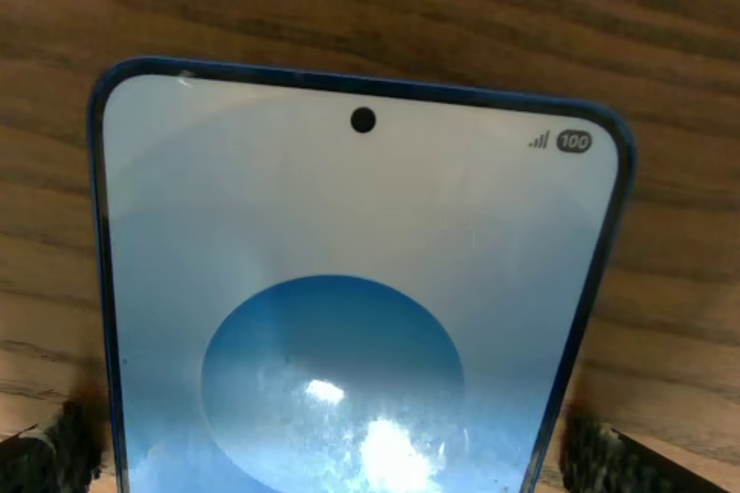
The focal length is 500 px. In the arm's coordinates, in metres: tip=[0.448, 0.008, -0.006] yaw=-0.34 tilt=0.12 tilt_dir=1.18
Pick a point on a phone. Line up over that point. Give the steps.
Phone: pixel (356, 223)
Going straight down, the gripper lands at: (326, 450)
Offset right in the picture ≈ 0.005 m
Offset up in the picture ≈ 0.046 m
Picture right, in the arm's axes = (cos(yaw), sin(yaw)) = (cos(-0.34), sin(-0.34)) = (0.943, -0.333)
Picture up, in the arm's axes = (-sin(yaw), cos(yaw)) = (0.333, 0.943)
Move = offset right × picture right + offset up × picture up = 0.005 × (0.943, -0.333) + 0.046 × (0.333, 0.943) = (0.020, 0.042) m
New position = tip + move = (0.448, 0.008) + (0.020, 0.042) = (0.468, 0.050) m
Distance to move = √(0.020² + 0.042²) = 0.047 m
Lined up already (within 0.02 m)? 0.047 ≥ 0.02, so no
